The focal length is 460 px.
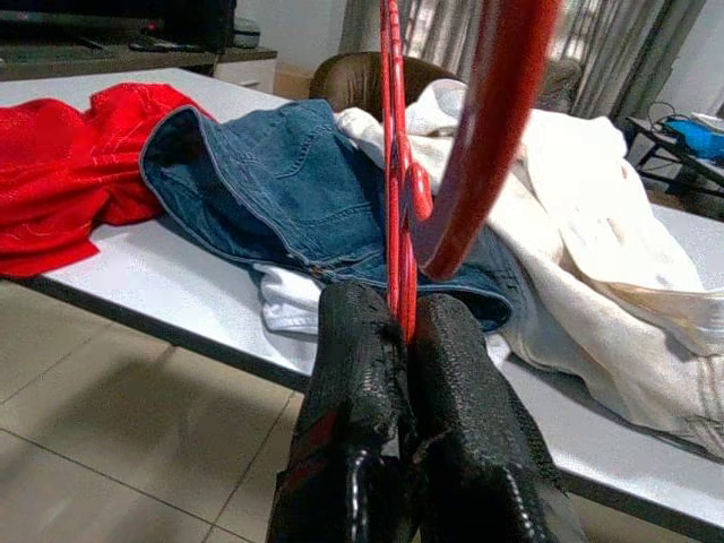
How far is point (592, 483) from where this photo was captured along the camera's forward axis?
0.251 metres

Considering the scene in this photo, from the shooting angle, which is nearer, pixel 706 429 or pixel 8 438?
pixel 706 429

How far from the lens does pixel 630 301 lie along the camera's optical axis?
27.1 cm

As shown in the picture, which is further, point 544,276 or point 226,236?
point 226,236

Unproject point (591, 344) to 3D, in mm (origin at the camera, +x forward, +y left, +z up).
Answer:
(272, -138, -46)

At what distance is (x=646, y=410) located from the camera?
0.894 feet

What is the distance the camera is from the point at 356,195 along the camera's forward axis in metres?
0.388

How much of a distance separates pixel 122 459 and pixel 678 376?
3.246 ft

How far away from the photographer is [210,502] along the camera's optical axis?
0.887 metres

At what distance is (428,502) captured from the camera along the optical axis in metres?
0.060

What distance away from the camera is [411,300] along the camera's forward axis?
87 millimetres

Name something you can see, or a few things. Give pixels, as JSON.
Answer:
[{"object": "red hanger", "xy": [391, 146]}]

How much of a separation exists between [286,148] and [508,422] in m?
0.434

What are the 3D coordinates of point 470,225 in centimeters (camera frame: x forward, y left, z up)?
(5.6, -1.3, 0.5)

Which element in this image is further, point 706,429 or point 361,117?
point 361,117

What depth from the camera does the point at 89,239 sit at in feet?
1.134

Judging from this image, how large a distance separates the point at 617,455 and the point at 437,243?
0.280 m

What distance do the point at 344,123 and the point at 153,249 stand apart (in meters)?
0.201
